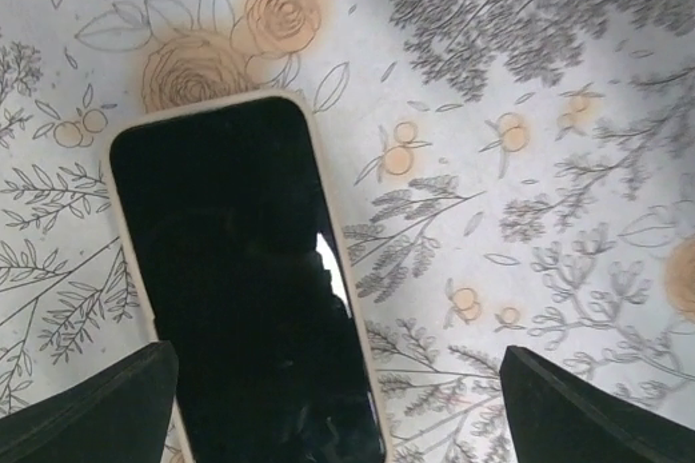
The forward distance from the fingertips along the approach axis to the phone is 1.9 inches.
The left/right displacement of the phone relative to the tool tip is 1.4 inches to the left.
